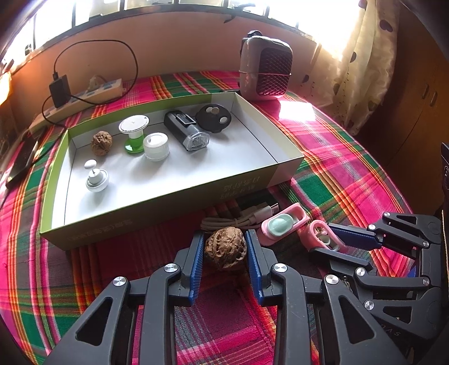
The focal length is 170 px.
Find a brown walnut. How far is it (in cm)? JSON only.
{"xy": [226, 248], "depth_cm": 9.8}
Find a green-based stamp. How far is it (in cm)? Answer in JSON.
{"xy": [135, 132], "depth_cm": 14.9}
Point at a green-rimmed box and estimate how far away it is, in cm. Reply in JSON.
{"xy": [168, 202], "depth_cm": 11.3}
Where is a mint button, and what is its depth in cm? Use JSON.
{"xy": [282, 226], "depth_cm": 11.8}
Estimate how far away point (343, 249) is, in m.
0.12
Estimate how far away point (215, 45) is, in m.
0.36
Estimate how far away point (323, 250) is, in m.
0.11
